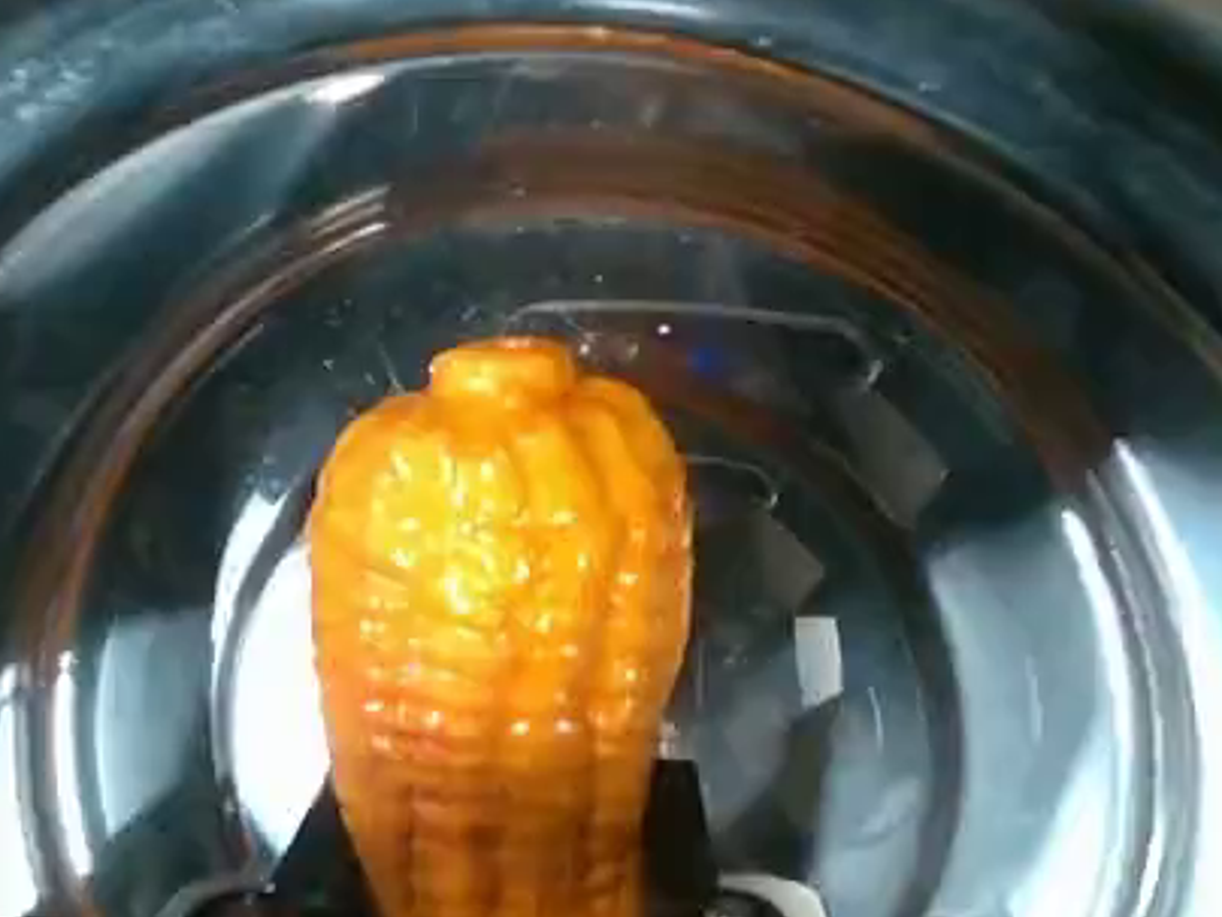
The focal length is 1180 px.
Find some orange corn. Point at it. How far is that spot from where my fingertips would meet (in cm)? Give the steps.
Where the fingertips would meet: pixel (517, 812), depth ≈ 15.6 cm
Orange corn: pixel (503, 640), depth ≈ 12.0 cm
Ahead = object depth - fingertip depth = 12.0 - 15.6 = -3.6 cm
Right of the fingertips ≈ 0.1 cm
Down from the fingertips ≈ -3.0 cm
Straight-line distance = √(ahead² + right² + down²) = √((-3.6)² + 0.1² + (-3.0)²) = 4.7 cm
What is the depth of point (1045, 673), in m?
0.211
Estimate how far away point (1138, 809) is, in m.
0.207
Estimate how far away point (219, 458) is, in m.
0.212
